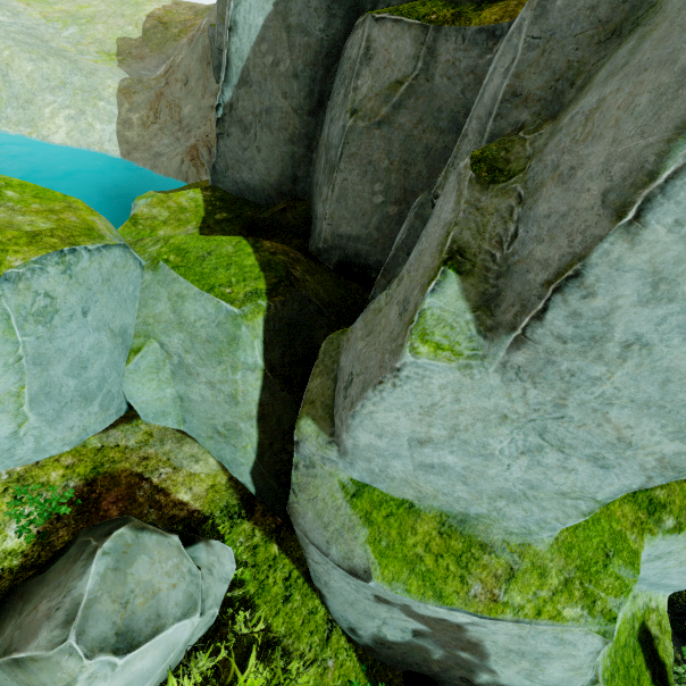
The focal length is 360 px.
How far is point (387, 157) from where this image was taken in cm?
518

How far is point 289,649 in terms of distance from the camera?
3299 mm

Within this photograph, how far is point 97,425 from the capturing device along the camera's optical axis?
162 inches

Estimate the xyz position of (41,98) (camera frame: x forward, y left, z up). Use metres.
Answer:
(23.43, 20.06, 16.28)

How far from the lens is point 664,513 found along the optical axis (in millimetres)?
3237

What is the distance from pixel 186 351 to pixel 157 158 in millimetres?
25082

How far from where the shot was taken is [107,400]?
4.21 metres

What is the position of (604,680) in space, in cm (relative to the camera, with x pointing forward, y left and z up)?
(326, -227, -292)

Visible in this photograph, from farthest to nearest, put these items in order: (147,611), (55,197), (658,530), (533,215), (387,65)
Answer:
(387,65) → (55,197) → (658,530) → (147,611) → (533,215)

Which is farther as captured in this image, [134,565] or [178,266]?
[178,266]

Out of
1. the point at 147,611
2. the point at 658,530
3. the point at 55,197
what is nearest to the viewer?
the point at 147,611

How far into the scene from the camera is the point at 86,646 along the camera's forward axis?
2183 millimetres

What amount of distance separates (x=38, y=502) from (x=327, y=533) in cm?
266

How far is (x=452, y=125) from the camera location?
478 cm

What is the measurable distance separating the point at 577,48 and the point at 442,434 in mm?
2626

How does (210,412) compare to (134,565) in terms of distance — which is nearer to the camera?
(134,565)

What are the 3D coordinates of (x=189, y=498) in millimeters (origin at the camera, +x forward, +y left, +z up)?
(4169, 1766, -1767)

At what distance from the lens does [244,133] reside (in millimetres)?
7137

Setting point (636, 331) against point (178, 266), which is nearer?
point (636, 331)

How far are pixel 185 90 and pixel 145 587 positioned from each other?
102ft

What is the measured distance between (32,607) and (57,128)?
31208 mm

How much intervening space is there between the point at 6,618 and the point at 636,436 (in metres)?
4.27

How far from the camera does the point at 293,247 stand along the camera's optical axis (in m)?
6.89
